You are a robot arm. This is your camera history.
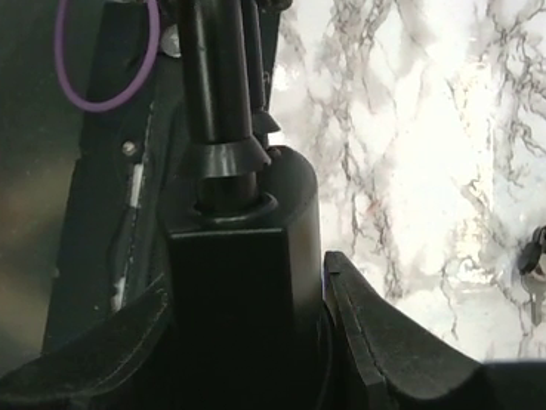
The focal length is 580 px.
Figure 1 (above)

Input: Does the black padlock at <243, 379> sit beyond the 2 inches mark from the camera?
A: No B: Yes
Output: B: Yes
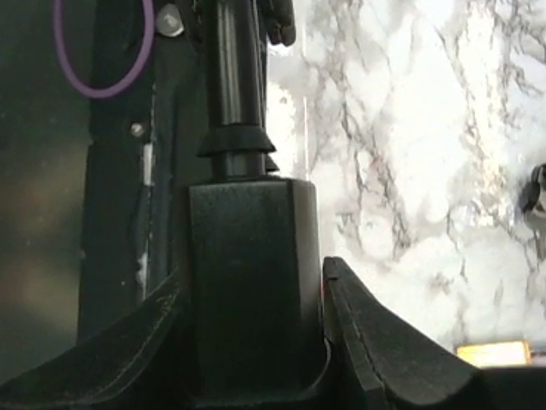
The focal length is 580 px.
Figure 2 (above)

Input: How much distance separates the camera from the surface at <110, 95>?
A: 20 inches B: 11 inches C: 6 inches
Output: A: 20 inches
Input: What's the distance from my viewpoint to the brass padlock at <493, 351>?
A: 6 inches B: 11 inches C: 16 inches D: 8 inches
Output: C: 16 inches
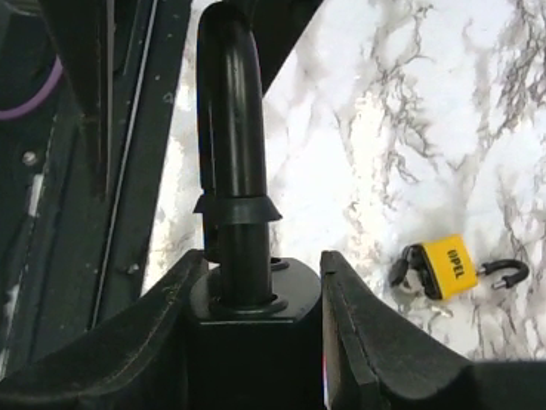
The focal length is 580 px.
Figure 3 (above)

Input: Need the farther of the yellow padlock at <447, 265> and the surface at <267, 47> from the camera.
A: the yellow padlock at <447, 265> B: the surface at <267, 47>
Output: A: the yellow padlock at <447, 265>
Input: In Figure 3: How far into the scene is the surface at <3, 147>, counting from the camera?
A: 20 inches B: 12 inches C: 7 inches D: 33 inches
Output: A: 20 inches
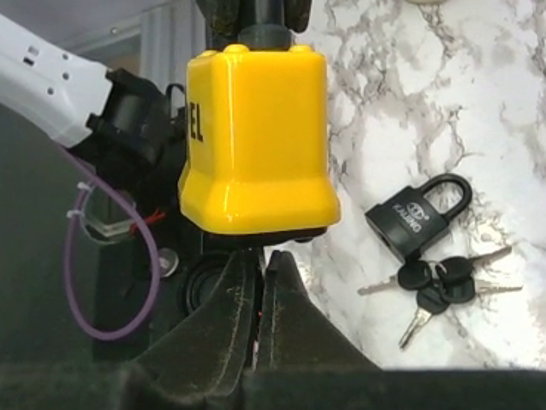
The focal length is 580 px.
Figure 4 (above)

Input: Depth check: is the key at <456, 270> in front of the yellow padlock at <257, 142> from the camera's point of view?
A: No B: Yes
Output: A: No
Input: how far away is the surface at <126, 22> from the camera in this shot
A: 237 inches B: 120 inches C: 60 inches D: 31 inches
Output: D: 31 inches
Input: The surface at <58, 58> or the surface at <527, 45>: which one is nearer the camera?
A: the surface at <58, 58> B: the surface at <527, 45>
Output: A: the surface at <58, 58>
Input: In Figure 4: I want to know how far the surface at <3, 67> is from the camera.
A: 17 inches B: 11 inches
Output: A: 17 inches
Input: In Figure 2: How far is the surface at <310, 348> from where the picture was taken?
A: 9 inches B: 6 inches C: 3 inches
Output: C: 3 inches
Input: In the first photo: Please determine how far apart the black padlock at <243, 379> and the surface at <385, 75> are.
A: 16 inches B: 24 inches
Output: A: 16 inches
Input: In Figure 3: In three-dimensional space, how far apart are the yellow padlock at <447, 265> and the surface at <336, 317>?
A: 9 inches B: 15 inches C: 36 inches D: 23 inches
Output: B: 15 inches
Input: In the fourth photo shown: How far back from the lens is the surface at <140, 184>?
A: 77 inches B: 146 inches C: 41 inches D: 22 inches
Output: D: 22 inches
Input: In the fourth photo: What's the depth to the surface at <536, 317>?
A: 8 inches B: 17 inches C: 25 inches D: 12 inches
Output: B: 17 inches
